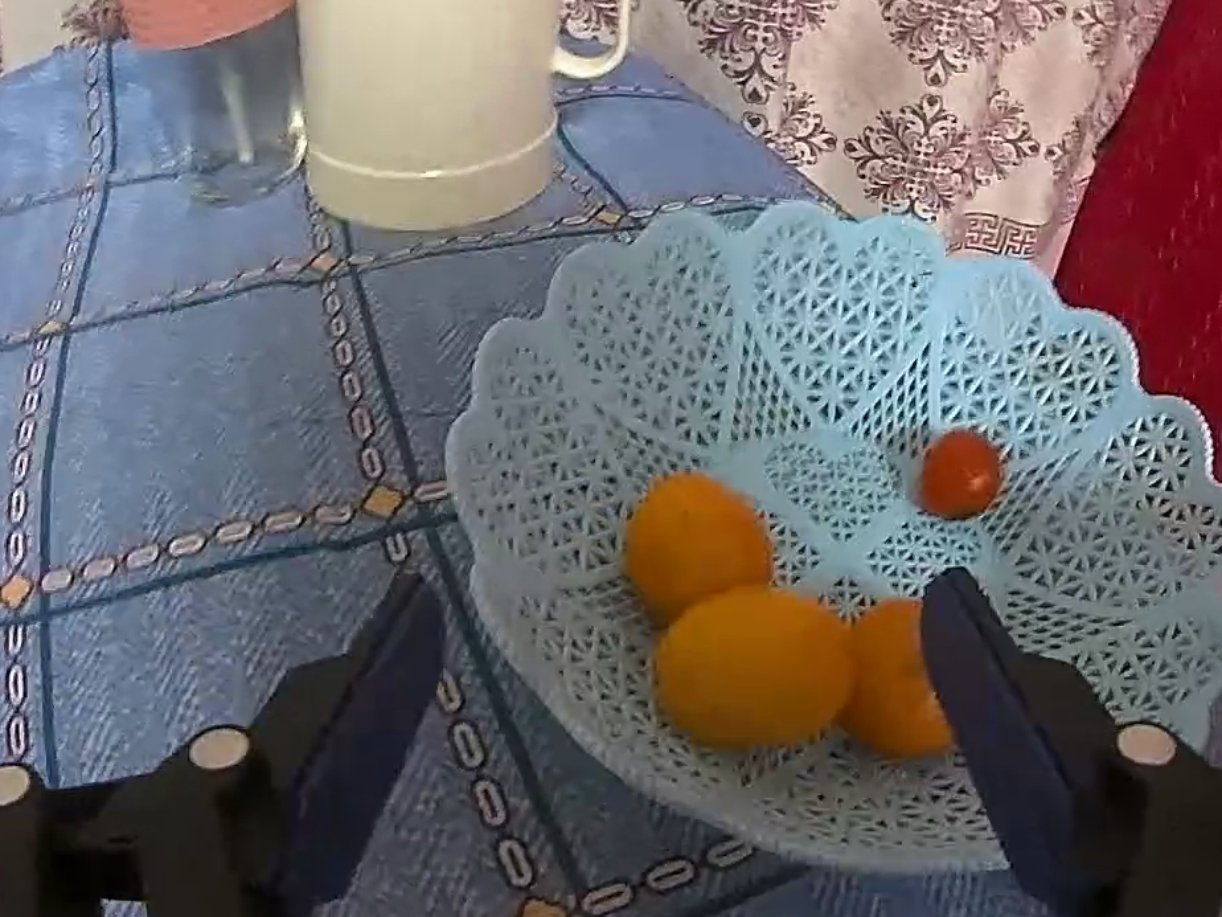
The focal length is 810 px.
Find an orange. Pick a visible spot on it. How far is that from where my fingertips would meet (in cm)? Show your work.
Where the fingertips would meet: pixel (681, 578), depth ≈ 13.1 cm
Orange: pixel (753, 668), depth ≈ 16.4 cm
Forward = object depth - fingertip depth = 16.4 - 13.1 = 3.3 cm
Right of the fingertips ≈ 1.5 cm
Down from the fingertips ≈ 2.9 cm
Straight-line distance = √(forward² + right² + down²) = √(3.3² + 1.5² + 2.9²) = 4.6 cm
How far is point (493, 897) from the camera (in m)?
0.15
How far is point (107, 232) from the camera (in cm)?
31.0
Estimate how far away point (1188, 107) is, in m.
0.83
